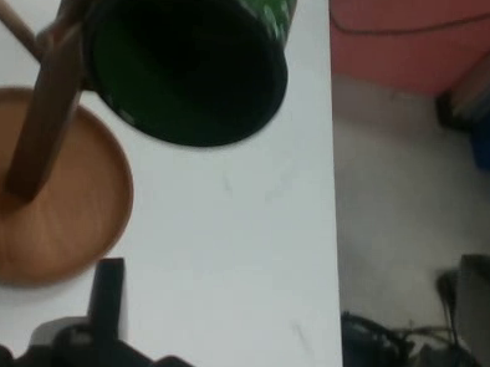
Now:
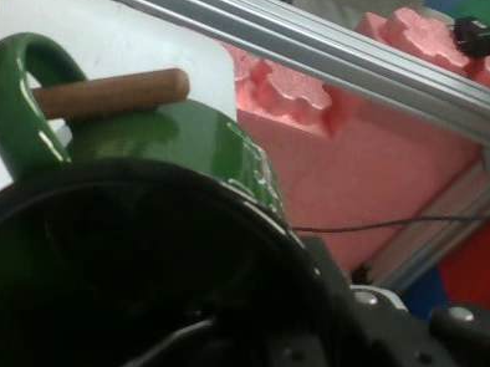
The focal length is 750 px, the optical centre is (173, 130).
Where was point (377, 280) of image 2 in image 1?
[459, 105]
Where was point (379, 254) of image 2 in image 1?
[463, 78]
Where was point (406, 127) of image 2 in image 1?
out of view
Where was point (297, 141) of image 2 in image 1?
out of view
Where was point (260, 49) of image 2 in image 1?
out of view
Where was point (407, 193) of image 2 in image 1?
out of view
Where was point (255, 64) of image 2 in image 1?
out of view
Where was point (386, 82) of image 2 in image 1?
out of view
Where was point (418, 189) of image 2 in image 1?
out of view
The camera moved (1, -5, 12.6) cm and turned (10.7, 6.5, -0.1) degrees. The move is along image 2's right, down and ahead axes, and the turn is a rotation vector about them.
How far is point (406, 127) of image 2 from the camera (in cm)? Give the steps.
Same point in image 1: out of view, so can't triangulate
Estimated depth ≈ 120.1 cm
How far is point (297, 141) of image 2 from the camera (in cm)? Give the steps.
Same point in image 1: out of view, so can't triangulate
Estimated depth ≈ 122.0 cm
